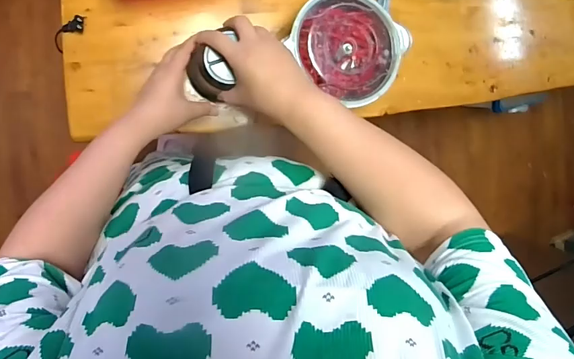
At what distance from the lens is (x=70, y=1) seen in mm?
572

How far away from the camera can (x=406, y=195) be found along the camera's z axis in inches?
15.84

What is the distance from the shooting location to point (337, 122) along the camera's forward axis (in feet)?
1.458

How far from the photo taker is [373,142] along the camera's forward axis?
42.9 centimetres

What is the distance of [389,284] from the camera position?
270mm

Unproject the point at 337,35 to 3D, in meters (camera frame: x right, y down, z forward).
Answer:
(0.080, -0.214, 0.600)

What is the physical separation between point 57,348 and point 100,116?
47.9 centimetres

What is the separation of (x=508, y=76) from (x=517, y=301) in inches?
26.27

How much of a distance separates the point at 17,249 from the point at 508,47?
3.042 feet

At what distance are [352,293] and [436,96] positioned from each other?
1.930 ft

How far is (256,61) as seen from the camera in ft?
1.554

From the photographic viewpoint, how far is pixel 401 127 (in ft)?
5.416

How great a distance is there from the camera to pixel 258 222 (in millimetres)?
327

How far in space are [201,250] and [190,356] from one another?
3.57 inches

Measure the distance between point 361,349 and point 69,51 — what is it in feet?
2.009

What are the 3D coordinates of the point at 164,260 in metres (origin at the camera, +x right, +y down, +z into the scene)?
(-0.081, 0.057, 0.273)

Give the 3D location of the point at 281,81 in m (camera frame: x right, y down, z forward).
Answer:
(-0.005, -0.110, 0.461)

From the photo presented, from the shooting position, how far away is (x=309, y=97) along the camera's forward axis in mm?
454
